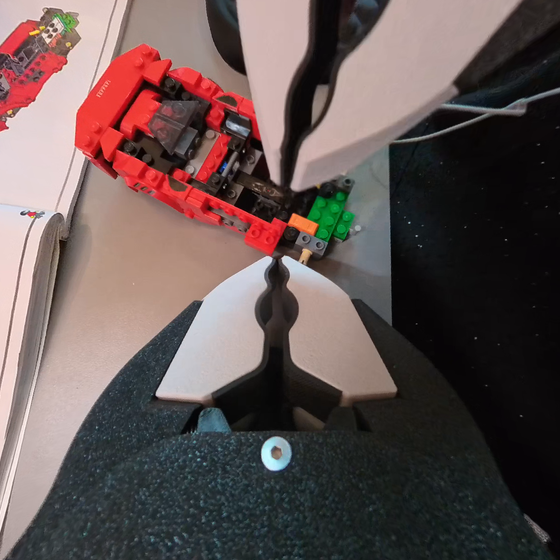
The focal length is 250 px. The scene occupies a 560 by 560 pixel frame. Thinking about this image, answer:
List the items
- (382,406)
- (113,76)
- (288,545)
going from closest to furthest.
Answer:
(288,545) < (382,406) < (113,76)

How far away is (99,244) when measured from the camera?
0.467 feet

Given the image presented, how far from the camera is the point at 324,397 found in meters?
0.067

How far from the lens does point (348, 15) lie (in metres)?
0.100

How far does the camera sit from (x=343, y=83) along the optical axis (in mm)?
63

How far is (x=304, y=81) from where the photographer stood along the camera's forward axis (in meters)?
0.068

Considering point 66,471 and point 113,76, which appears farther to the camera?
point 113,76

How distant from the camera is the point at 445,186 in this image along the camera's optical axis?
0.154 metres

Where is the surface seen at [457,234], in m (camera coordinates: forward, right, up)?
(0.148, 0.103, 0.026)

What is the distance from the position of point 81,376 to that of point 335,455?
141mm

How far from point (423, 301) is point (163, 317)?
0.146 metres

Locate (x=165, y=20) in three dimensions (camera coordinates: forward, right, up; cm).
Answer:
(16.7, -7.7, 17.4)

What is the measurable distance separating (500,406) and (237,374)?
0.477 feet

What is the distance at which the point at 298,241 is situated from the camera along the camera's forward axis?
0.446ft

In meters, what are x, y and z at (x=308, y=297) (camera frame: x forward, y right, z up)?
(0.097, 0.011, -0.007)

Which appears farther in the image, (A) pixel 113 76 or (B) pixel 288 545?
(A) pixel 113 76

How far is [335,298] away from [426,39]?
7.3 centimetres

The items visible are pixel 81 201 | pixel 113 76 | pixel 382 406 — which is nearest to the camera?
pixel 382 406

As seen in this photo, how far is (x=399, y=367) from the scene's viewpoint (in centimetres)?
7.1

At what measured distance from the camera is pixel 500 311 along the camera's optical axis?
0.453 feet

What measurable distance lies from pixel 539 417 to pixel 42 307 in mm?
259

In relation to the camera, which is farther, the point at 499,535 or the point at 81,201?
the point at 81,201

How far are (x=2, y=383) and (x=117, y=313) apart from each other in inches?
2.33
